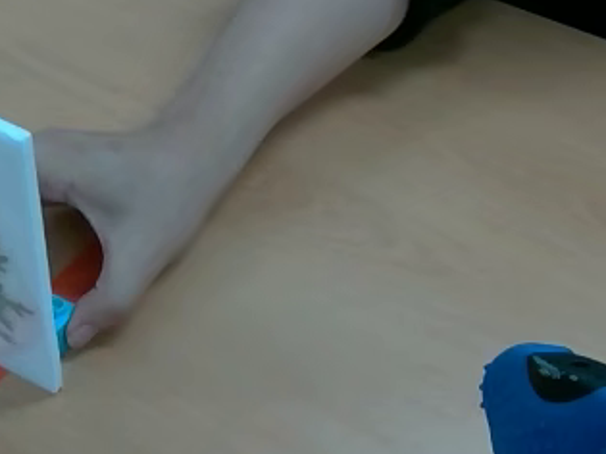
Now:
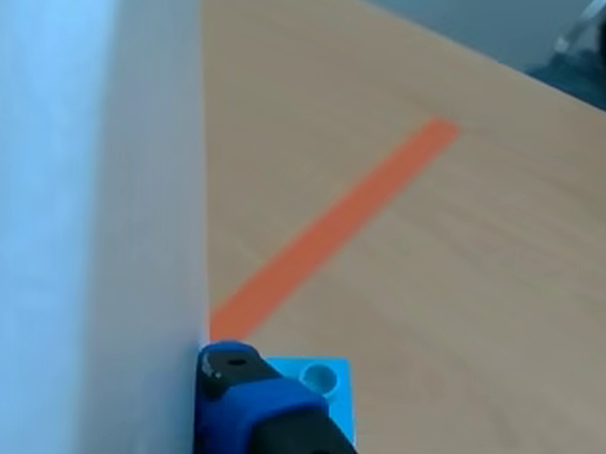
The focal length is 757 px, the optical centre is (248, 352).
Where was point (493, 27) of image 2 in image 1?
out of view
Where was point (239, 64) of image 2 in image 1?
out of view
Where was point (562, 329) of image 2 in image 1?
[433, 163]
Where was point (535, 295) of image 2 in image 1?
[412, 140]
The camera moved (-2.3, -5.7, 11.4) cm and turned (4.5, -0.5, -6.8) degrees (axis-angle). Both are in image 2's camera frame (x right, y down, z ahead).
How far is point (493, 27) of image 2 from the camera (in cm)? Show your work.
Match in image 1: out of view, so can't triangulate
Estimated depth ≈ 95.3 cm
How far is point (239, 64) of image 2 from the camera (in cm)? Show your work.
Match in image 1: out of view, so can't triangulate
Estimated depth ≈ 48.3 cm
